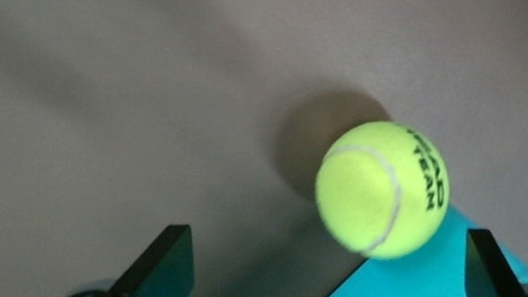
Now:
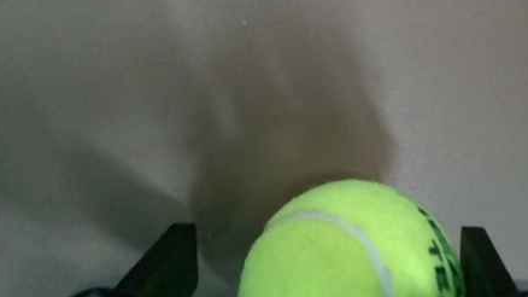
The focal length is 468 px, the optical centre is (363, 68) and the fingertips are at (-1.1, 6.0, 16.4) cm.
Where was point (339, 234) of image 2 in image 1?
[362, 154]
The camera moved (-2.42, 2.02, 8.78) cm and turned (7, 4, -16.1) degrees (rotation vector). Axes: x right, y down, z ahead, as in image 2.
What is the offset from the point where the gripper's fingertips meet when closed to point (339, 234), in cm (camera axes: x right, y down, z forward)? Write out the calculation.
Match in image 1: (362, 154)
Lens distortion: small
Without the rotation = (362, 154) rotated by (-7, -4, 16.1) degrees = (296, 206)
Shift in x = 296 − 339 = -43 px
Pixels from centre = 296 − 363 = -67 px
Depth = (focal length × move right − pixels from centre × move ahead) / shift = (468 × (-2.42) − (-67) × 8.78) / (-43) = (-1132.56 − (-588.26)) / (-43) = -544.3 / (-43) = 12.7 cm
Right of the camera = (x − centre x) × depth / focal length = (339 − 363) × 12.7 / 468 = -0.7 cm
Down from the camera = (y − centre y) × depth / focal length = (234 − 68) × 12.7 / 468 = 4.5 cm
From the fingertips = (right, down, depth) − fingertips = (-0.7, 4.5, 12.7) − (-1.1, 6.0, 16.4) = (0.4, -1.5, -3.7) cm
Is that point where the fingertips would close? no
